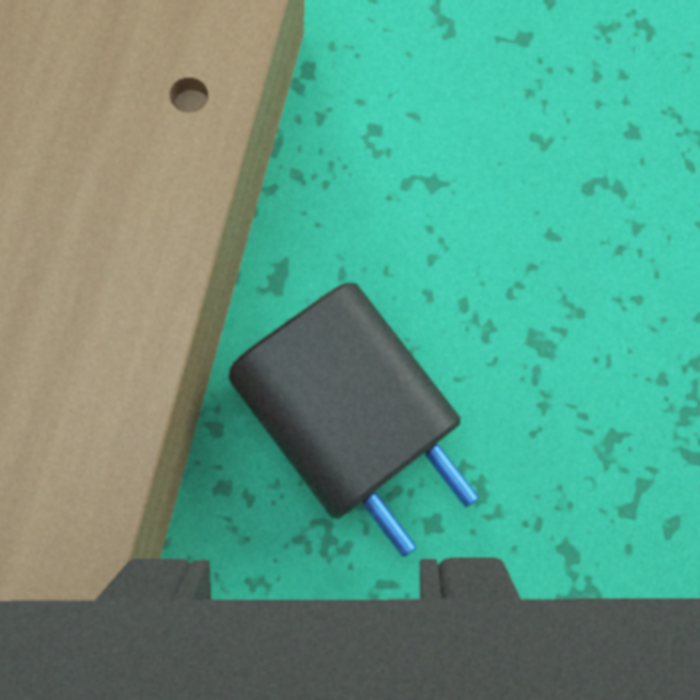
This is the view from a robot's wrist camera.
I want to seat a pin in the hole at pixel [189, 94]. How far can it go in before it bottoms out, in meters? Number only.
0.006
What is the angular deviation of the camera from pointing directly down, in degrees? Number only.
12
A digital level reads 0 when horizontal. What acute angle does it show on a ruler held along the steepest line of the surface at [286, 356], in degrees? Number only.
0
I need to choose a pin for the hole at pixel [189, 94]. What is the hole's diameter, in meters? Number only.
0.009
